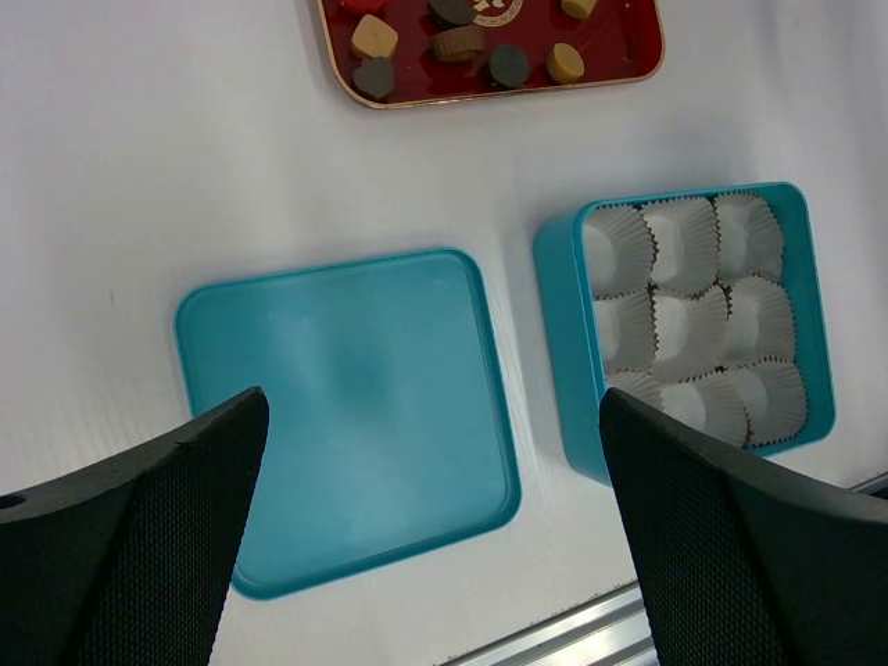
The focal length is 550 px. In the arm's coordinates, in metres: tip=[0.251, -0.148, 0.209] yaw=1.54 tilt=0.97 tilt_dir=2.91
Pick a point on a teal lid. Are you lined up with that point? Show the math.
Teal lid: at (348, 418)
Where the gripper would land, going straight down: (347, 384)
Error right in the image ≈ 0.002 m
Error up in the image ≈ -0.021 m
Image right, in the arm's axes = (cos(yaw), sin(yaw)) = (cos(1.54), sin(1.54)) = (0.031, 1.000)
Image up, in the arm's axes = (-sin(yaw), cos(yaw)) = (-1.000, 0.031)
Move = error right × image right + error up × image up = 0.002 × (0.031, 1.000) + (-0.021) × (-1.000, 0.031) = (0.021, 0.001) m
New position = tip + move = (0.251, -0.148) + (0.021, 0.001) = (0.272, -0.147) m
Distance to move = √(0.021² + 0.001²) = 0.021 m
Lined up (within 0.02 m)? 0.021 ≥ 0.02, so no
